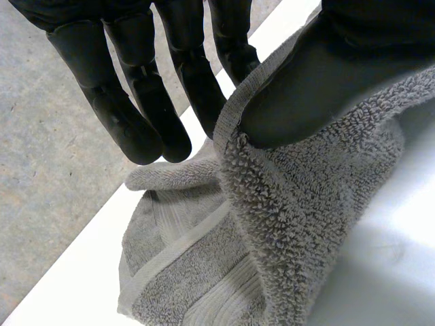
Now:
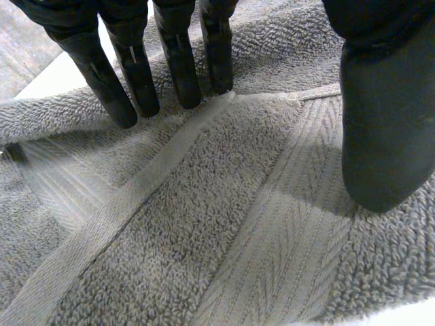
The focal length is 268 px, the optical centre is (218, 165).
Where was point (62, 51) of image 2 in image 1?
[183, 112]
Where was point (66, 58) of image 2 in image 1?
[185, 117]
